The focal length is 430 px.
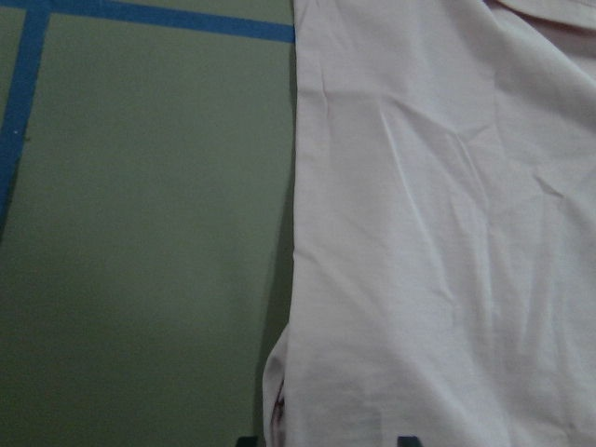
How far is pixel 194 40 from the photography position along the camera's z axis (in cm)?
20.3

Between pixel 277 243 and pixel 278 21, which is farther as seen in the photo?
pixel 278 21

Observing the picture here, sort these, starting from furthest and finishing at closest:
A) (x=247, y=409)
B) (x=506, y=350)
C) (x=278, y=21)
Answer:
1. (x=278, y=21)
2. (x=506, y=350)
3. (x=247, y=409)

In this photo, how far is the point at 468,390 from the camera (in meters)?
0.185

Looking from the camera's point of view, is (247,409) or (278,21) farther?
(278,21)

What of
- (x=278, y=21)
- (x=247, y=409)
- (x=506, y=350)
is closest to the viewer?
(x=247, y=409)

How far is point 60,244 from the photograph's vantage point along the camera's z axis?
0.565ft

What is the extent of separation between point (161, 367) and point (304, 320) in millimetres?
59

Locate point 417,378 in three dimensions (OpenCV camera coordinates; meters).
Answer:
(0.049, 0.063, 0.179)

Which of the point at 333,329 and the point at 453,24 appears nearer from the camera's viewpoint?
the point at 333,329

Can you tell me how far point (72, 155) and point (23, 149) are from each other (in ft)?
0.062

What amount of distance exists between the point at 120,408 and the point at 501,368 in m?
0.159

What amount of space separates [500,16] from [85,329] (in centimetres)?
25.6

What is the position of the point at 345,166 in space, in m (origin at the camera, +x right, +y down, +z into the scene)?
(0.021, -0.028, 0.200)

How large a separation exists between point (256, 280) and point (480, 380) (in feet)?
0.349

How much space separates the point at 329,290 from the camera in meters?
0.184

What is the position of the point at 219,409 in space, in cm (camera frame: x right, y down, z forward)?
(-3.1, 7.1, 16.8)

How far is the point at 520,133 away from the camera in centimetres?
22.0

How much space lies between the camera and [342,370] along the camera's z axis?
17.5cm

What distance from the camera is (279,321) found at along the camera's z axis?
18.1cm

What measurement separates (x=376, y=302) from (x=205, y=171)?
93 mm

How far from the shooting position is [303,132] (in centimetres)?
20.0

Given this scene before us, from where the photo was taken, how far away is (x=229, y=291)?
0.179 metres
